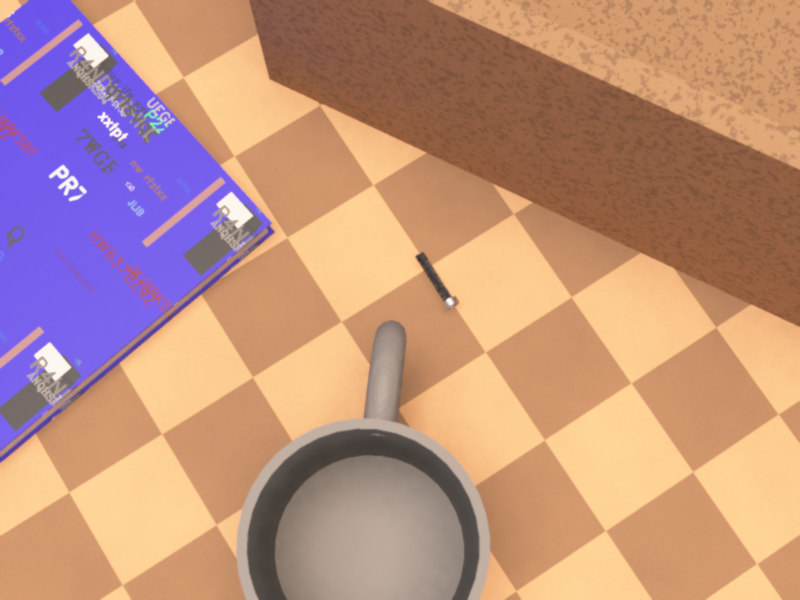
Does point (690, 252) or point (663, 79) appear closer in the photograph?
point (663, 79)

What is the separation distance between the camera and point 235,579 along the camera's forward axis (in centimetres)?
41.5

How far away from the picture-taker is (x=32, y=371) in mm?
418

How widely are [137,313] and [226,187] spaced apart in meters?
0.056

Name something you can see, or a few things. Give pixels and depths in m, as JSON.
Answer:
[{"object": "mug", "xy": [365, 508], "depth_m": 0.416}]

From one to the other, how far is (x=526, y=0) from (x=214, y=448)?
209 millimetres

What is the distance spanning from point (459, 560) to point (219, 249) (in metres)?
0.140

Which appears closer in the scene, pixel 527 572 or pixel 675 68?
pixel 527 572

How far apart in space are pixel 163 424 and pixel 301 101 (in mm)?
133

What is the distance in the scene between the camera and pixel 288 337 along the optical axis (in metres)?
0.434

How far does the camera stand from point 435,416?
0.428m

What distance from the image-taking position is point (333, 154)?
1.477 ft

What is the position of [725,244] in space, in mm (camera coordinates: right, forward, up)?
(109, 396, 19)

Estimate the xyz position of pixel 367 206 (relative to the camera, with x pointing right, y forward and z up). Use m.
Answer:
(-0.012, 0.445, 0.035)

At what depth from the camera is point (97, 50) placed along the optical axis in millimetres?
446

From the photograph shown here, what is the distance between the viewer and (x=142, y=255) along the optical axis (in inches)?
16.84

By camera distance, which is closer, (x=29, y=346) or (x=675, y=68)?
(x=29, y=346)

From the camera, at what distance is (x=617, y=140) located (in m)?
0.360
